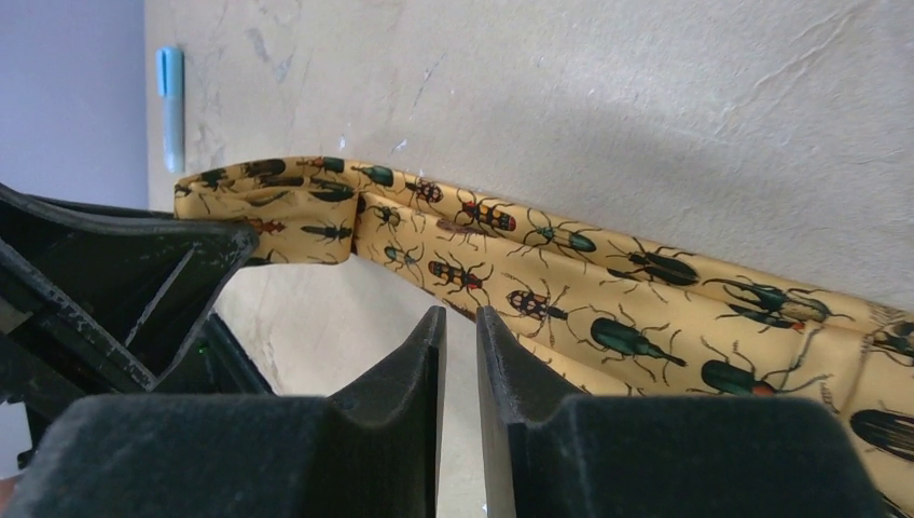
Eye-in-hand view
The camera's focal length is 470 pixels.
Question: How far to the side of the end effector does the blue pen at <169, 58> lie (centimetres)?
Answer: Left 27.0 centimetres

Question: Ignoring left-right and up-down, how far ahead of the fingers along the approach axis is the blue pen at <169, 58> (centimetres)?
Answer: 33.3 centimetres

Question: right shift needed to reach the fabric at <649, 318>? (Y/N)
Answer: Y

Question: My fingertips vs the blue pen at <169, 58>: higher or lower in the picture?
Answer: Lower

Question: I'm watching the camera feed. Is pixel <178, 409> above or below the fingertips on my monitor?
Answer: Below

